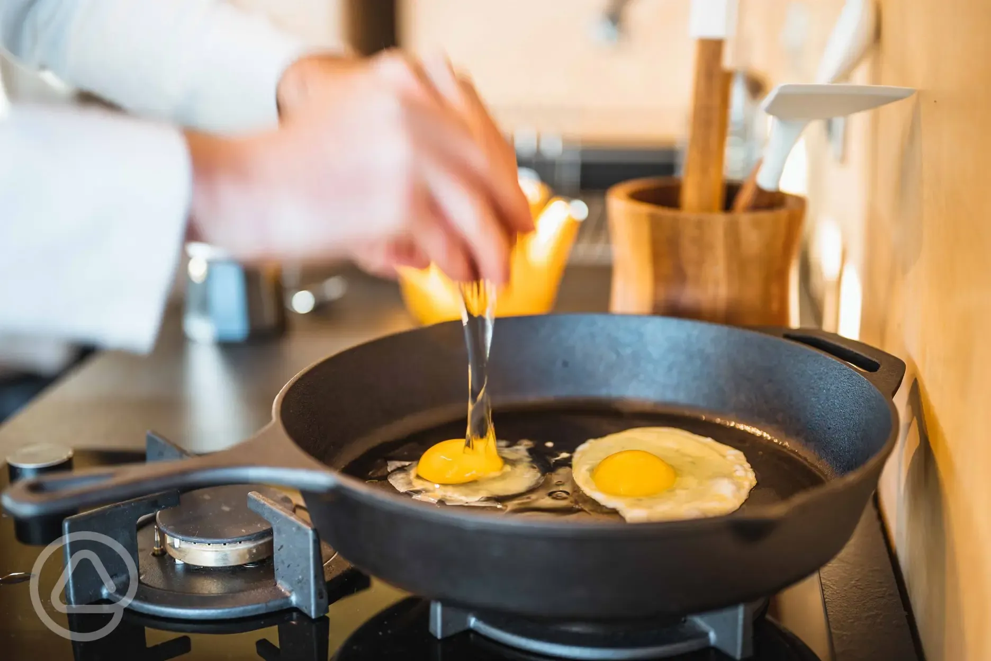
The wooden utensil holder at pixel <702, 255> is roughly 121mm across.
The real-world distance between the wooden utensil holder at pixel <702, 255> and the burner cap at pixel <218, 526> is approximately 374mm.
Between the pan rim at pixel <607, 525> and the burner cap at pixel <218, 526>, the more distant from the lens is the burner cap.
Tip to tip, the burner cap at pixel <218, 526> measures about 72mm.
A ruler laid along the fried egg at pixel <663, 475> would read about 105mm.
